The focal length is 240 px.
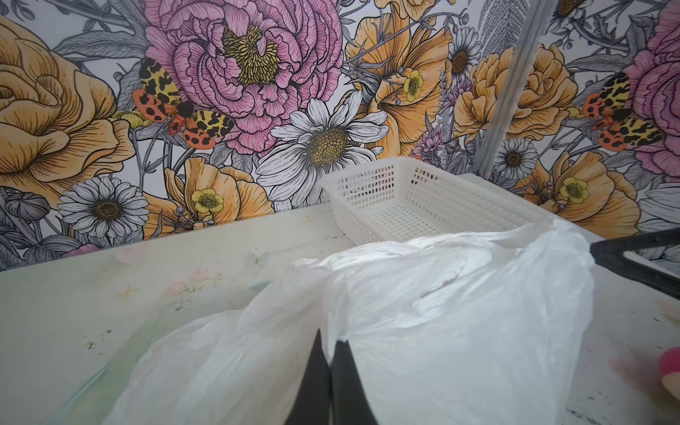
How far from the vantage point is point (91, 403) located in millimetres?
257

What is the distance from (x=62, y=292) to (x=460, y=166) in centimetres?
97.8

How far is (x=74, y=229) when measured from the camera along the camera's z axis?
1.451ft

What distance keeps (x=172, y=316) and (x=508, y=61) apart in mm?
953

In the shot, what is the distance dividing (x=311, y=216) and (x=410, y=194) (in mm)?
245

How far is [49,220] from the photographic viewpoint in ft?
1.381

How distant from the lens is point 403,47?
53.1cm

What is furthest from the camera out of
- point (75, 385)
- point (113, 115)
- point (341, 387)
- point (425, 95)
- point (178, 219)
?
point (425, 95)

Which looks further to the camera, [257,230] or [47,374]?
[257,230]

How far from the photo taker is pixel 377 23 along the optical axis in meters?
0.487

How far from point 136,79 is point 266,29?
226 mm

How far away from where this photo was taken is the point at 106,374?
0.914 ft

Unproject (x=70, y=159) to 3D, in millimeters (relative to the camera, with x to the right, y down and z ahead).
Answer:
(-432, -70, 394)

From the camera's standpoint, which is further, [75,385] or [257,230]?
[257,230]

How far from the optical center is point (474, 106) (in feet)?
2.279

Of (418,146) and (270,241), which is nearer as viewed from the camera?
(270,241)

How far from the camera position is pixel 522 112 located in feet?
2.272

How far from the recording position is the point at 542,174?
675 mm

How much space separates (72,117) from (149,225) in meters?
0.207

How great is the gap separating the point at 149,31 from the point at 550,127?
2.992ft

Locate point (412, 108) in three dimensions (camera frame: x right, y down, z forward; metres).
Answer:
(0.208, -0.231, 0.613)

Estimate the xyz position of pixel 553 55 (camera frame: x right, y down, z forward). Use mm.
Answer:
(567, -356, 608)

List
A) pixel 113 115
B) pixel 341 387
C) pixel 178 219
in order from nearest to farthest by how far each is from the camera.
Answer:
pixel 341 387 < pixel 113 115 < pixel 178 219
